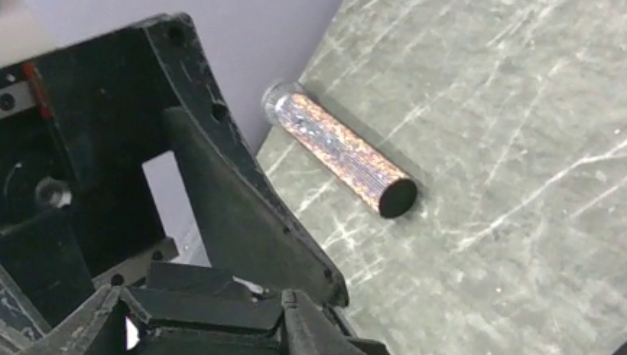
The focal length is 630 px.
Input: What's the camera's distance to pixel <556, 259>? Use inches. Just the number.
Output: 16.7
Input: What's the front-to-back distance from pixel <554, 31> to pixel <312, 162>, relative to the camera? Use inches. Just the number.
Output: 7.0
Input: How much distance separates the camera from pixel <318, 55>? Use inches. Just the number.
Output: 27.5
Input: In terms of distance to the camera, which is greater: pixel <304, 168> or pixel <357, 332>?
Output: pixel <304, 168>
